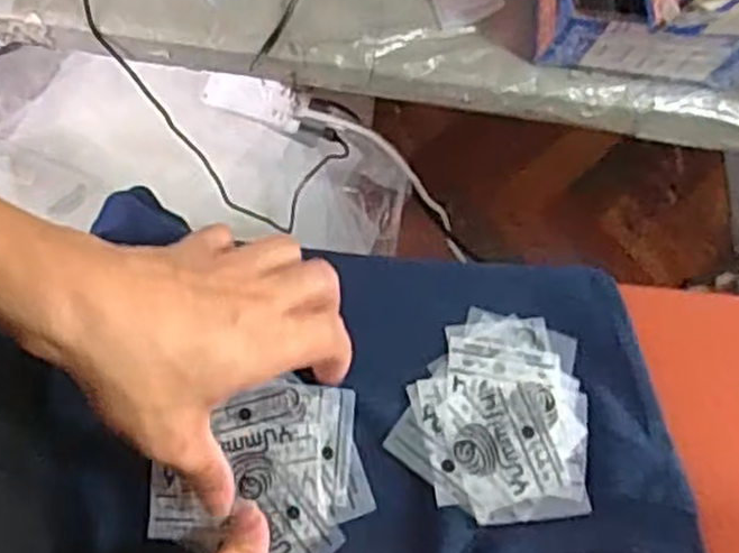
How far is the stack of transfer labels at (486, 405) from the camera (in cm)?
41.4
